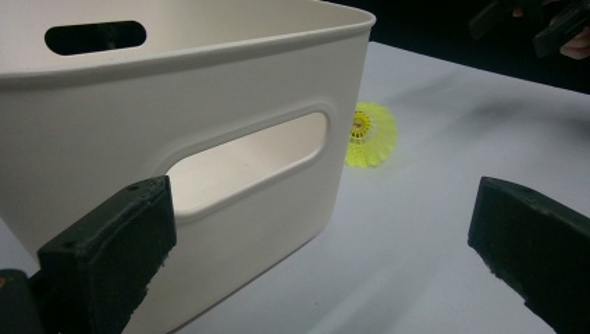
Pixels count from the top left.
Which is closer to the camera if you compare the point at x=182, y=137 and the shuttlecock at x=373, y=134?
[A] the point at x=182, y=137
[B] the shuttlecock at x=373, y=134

A

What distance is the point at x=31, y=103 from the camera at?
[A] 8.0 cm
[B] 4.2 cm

A

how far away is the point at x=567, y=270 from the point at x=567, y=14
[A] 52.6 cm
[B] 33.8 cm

B

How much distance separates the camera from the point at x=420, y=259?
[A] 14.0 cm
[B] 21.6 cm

B

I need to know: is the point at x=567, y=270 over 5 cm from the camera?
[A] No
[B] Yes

B

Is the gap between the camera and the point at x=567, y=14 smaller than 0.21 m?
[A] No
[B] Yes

A

